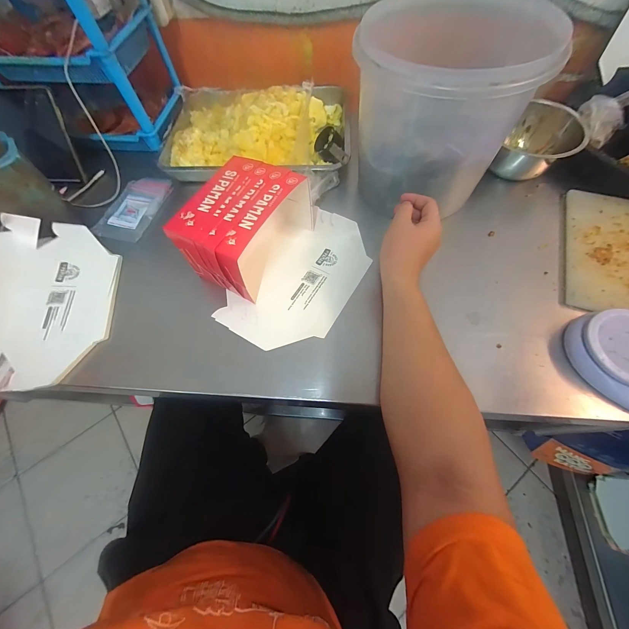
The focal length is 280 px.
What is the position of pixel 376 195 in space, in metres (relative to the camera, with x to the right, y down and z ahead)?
(0.110, -0.214, 0.498)

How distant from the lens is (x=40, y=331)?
1.376 ft

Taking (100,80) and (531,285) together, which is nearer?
(531,285)

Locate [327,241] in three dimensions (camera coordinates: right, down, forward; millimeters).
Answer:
(23, -131, 494)

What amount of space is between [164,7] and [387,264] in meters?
0.69

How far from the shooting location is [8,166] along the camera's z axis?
0.40 m

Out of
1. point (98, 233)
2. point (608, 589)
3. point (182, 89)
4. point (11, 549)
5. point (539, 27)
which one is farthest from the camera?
point (11, 549)

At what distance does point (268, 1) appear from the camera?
0.55 metres

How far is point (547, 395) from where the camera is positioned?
1.211ft

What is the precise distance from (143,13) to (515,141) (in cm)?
76.6

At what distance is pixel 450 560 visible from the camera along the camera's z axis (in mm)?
219

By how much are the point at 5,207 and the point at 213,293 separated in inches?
13.46

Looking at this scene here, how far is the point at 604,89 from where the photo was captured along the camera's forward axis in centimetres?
53.5

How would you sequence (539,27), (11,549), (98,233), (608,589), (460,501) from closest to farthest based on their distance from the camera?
(460,501), (539,27), (98,233), (608,589), (11,549)

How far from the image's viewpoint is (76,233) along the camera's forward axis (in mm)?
482

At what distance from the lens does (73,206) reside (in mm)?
568

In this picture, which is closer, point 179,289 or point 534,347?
point 534,347

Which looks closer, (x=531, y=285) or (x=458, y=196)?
(x=531, y=285)

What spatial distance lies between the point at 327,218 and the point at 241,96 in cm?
36.9

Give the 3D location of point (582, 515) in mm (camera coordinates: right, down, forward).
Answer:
(787, 587, 814)

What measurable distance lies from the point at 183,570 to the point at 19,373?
35.8cm

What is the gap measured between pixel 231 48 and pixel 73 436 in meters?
1.44

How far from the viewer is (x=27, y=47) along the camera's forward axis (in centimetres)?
54.7
